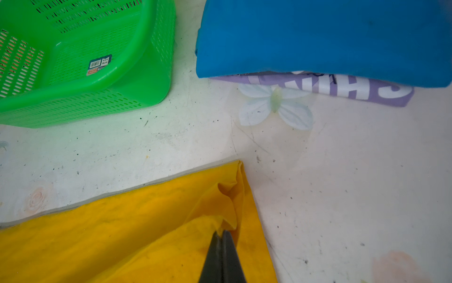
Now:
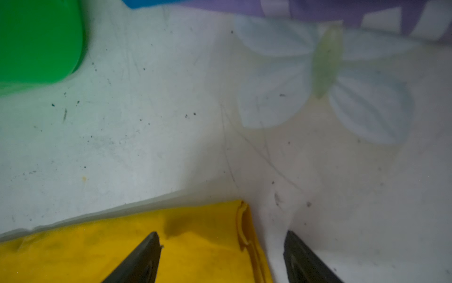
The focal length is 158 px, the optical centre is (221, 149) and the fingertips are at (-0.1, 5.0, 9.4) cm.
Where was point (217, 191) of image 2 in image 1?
[226, 158]
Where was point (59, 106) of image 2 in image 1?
[144, 119]
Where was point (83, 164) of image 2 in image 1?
[149, 148]
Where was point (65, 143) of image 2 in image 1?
[141, 137]
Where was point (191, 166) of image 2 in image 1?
[213, 145]
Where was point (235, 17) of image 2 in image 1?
[239, 83]
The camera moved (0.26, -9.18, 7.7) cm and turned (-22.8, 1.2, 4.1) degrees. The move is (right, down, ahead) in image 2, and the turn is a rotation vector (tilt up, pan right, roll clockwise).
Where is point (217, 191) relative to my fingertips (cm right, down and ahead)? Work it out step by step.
In image 1: (226, 158)
Lens distortion: small
Corrected for the turn = (226, 158) rotated by (22.8, -1.2, -4.1) degrees = (221, 93)
Shift in y = 93 - 191 = -98 px
Pixels from centre = 93 - 149 = -56 px
Depth = (focal length * move down - pixels from centre * move ahead) / shift = (158 * (-9.18) - (-56) * 7.7) / (-98) = (-1450.44 - (-431.2)) / (-98) = -1019.24 / (-98) = 10.4 cm
Right of the camera: about -0.3 cm
Down from the camera: about 2.6 cm
From the fingertips = (right, down, depth) - fingertips = (-0.3, 2.6, 10.4) - (-0.1, 5.0, 9.4) = (-0.2, -2.4, 1.0) cm
Would closing now pinch that exact spot? no
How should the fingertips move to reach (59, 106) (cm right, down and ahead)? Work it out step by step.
In image 1: (144, 119)
Lens distortion: small
Corrected for the turn = (144, 119) rotated by (22.8, -1.2, -4.1) degrees = (121, 51)
Shift in x = 121 - 59 = 62 px
Pixels from centre = 121 - 221 = -100 px
Depth = (focal length * move right - pixels from centre * move ahead) / shift = (158 * 0.26 - (-100) * 7.7) / 62 = (41.08 - (-770)) / 62 = 811.08 / 62 = 13.1 cm
Right of the camera: about -13.5 cm
Down from the camera: about -3.4 cm
From the fingertips = (right, down, depth) - fingertips = (-13.5, -3.4, 13.1) - (-0.1, 5.0, 9.4) = (-13.4, -8.4, 3.7) cm
Would closing now pinch that exact spot? no
